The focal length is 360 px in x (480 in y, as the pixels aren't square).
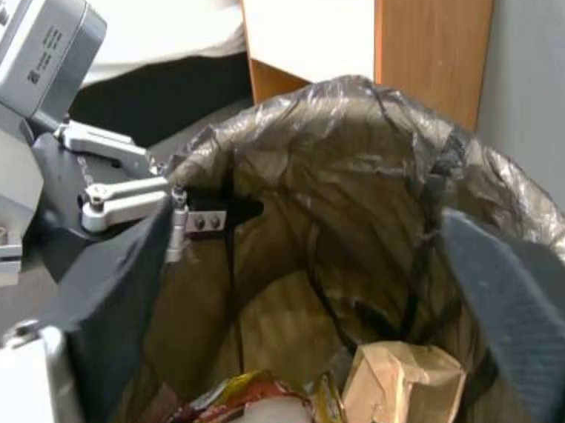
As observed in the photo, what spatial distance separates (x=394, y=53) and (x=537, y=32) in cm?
29.6

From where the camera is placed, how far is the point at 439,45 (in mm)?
611

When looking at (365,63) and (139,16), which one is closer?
(365,63)

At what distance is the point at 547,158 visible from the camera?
2.245 feet

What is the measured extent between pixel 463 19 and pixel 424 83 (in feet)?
0.37

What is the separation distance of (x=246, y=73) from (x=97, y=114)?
0.36m

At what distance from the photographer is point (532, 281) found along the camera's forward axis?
0.09 metres

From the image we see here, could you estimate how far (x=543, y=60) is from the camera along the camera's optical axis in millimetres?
639

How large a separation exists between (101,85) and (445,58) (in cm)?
64.1

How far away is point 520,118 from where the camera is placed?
70.3cm

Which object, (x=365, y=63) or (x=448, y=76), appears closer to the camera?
(x=365, y=63)

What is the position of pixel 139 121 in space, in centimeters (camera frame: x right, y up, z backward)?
(-30.8, 14.5, -77.7)

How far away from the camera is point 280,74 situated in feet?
2.92

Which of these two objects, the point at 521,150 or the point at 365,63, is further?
the point at 521,150

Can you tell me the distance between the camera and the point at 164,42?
0.73 m

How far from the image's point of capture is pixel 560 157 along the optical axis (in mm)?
663

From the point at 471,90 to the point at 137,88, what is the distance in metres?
0.68

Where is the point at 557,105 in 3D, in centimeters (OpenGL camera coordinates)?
(49.1, 14.2, -64.2)

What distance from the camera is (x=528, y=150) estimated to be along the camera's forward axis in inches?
27.95

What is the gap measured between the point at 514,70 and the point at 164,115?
0.72 meters

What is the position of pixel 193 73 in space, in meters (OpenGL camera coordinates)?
(-0.204, 0.234, -0.825)
